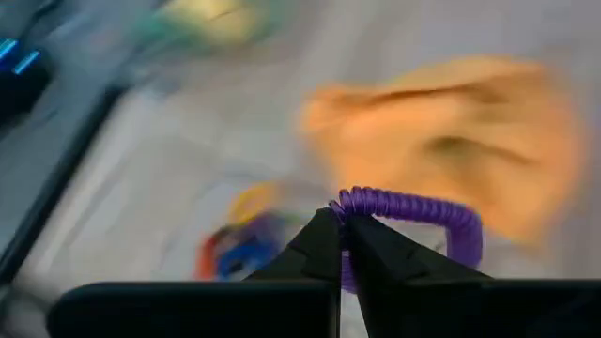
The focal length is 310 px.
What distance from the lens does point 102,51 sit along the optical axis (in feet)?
1.631

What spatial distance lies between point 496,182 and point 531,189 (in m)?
0.027

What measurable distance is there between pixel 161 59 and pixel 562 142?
1.614 feet

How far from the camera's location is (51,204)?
431 millimetres

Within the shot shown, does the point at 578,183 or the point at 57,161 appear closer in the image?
the point at 578,183

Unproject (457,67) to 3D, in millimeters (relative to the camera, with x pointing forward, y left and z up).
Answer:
(299, -153, 104)

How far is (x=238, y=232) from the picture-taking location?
1.070 feet

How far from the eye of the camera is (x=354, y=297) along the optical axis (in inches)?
10.77

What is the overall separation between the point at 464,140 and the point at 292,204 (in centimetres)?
17.7

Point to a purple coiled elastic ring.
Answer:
(408, 212)

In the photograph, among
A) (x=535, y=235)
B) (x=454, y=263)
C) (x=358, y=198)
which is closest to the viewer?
(x=454, y=263)

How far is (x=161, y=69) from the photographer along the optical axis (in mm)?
440

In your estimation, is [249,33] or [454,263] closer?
[454,263]

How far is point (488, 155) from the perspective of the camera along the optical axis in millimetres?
272

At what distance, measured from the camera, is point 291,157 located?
1.106 ft

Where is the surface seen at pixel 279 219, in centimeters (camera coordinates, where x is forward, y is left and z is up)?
(32.0, 2.5, -4.9)

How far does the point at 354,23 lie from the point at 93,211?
41.7 cm

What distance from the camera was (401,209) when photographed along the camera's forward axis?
0.338 feet
